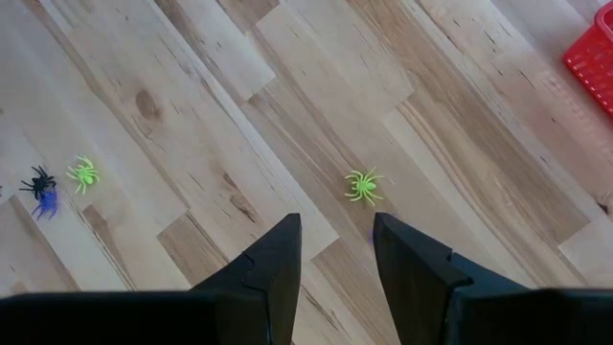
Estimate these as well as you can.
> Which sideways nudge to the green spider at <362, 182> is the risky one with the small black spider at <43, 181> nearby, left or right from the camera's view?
left
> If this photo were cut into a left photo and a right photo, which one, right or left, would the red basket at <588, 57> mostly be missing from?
left
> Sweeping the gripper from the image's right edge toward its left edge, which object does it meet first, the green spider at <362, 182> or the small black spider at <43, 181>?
the green spider
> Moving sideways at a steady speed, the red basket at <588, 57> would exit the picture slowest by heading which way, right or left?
left
